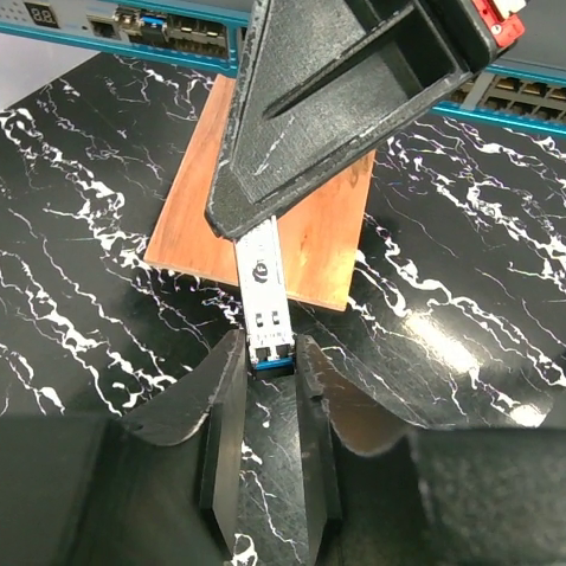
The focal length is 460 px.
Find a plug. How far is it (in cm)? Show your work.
Location: (262, 288)
Endpoints: (254, 228), (275, 371)
Span in the image = sqrt((275 - 254)**2 + (371 - 228)**2) = 145 px
True span ~ 4.3 cm
Distance = focal length * true span / span in the image = 460 * 4.3 / 145 = 13.6 cm
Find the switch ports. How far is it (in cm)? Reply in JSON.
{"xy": [535, 98], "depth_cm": 24.0}
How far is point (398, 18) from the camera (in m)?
0.12
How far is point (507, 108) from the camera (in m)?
0.25
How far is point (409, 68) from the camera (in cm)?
13.3
